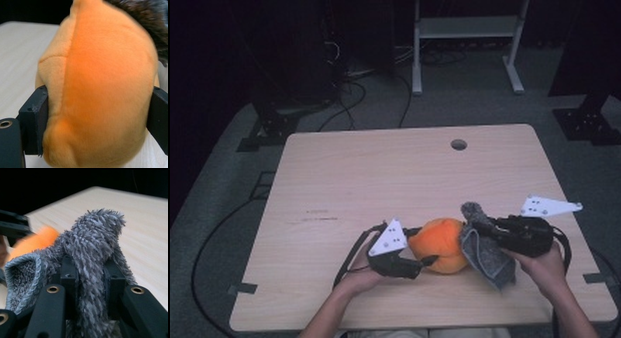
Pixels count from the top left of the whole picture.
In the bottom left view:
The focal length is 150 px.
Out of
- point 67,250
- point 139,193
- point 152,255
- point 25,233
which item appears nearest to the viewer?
point 67,250

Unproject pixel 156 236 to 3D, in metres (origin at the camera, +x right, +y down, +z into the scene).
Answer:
(0.163, -0.039, 0.359)

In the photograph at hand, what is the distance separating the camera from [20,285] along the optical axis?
96 millimetres

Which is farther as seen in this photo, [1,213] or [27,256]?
[1,213]

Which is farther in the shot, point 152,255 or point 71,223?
point 71,223

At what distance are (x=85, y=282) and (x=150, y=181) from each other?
162.9 centimetres

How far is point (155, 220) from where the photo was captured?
41.3 cm

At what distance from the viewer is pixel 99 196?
62.0 centimetres

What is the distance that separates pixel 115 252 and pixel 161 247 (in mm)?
269

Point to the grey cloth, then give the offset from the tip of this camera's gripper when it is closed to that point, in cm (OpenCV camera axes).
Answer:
(95, 240), offset (0.7, -1.4, -2.7)

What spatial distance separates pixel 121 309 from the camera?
0.235 feet

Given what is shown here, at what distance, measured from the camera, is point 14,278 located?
9.9 cm

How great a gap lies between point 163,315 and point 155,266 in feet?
0.829

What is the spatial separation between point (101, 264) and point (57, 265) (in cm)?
2.7

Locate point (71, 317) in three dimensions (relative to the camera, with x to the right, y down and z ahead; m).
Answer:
(-0.006, 0.032, 0.076)

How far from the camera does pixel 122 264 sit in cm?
9.8

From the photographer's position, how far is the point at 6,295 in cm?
27.4

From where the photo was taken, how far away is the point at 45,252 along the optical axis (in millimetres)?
93
